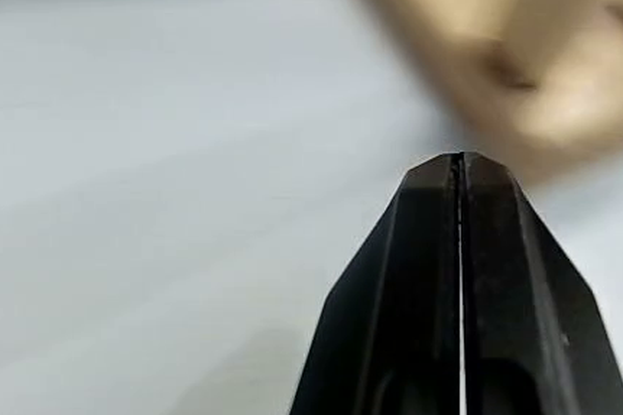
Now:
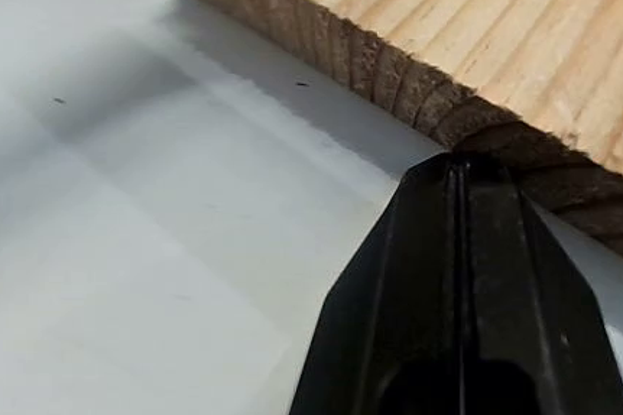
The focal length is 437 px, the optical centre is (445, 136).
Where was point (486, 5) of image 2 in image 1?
[343, 124]
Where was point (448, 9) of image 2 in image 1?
[319, 123]
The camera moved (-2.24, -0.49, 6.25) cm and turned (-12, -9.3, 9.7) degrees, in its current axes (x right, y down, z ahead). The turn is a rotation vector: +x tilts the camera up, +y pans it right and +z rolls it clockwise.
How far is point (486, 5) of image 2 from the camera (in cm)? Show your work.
In image 1: (343, 124)
Lens distortion: small
Without the rotation = (343, 124) rotated by (12, 9.3, -9.7) degrees = (406, 44)
Disparity in x = 406 - 486 = -80 px
Pixels from centre = 406 - 445 = -39 px
Depth = (focal length * move right - pixels from centre * move ahead) / disparity = (437 * (-2.24) - (-39) * 6.25) / (-80) = (-978.88 - (-243.75)) / (-80) = -735.13 / (-80) = 9.2 cm
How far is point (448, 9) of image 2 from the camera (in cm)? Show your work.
In image 1: (319, 123)
Lens distortion: small
Without the rotation = (319, 123) rotated by (12, 9.3, -9.7) degrees = (383, 47)
Disparity in x = 383 - 448 = -65 px
Pixels from centre = 383 - 445 = -62 px
Depth = (focal length * move right - pixels from centre * move ahead) / disparity = (437 * (-2.24) - (-62) * 6.25) / (-65) = (-978.88 - (-387.5)) / (-65) = -591.38 / (-65) = 9.1 cm
